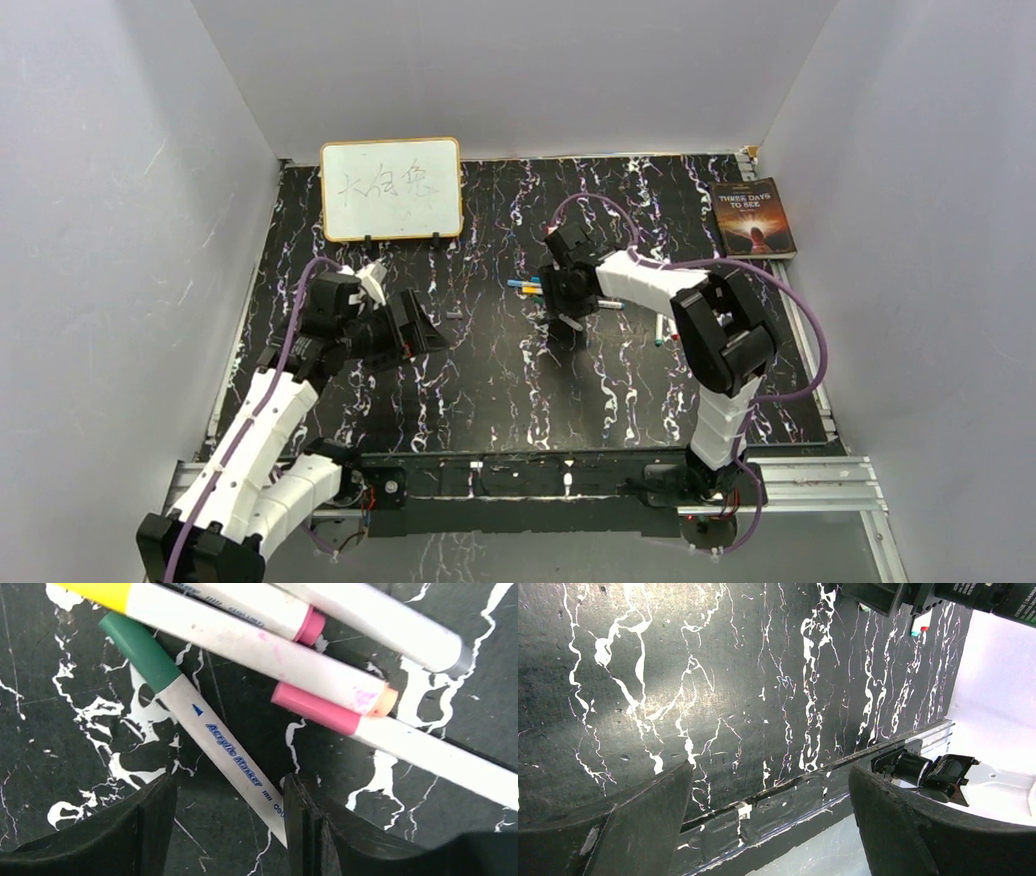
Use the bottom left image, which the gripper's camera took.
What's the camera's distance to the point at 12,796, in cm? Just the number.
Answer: 17.2
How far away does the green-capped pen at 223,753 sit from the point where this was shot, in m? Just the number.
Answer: 0.139
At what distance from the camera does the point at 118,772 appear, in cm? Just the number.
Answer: 15.9
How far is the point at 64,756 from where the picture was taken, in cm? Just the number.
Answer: 15.8
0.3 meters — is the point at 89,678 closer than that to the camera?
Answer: Yep
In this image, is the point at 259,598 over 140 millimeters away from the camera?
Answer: Nope
